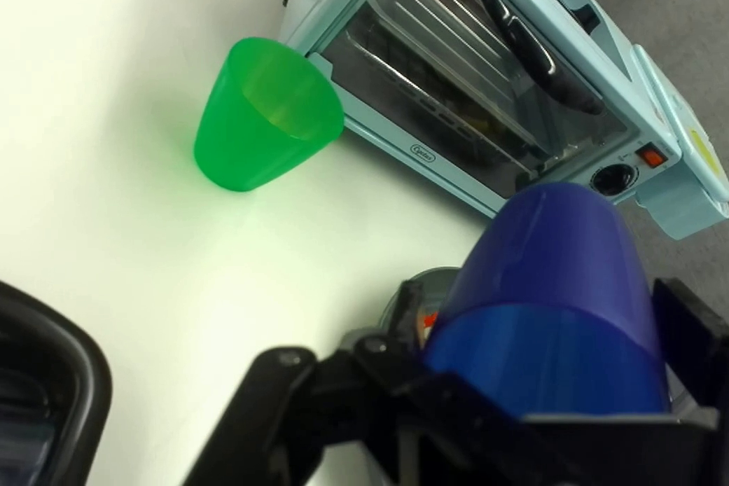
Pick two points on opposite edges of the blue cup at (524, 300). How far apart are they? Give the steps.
True size ≈ 6.1 cm
Edge pixels: (444, 302), (650, 297)
Apparent size = √((650 − 444)² + (302 − 297)²) = 206 px
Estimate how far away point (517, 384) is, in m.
0.117
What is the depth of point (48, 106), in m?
0.280
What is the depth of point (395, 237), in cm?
44.8
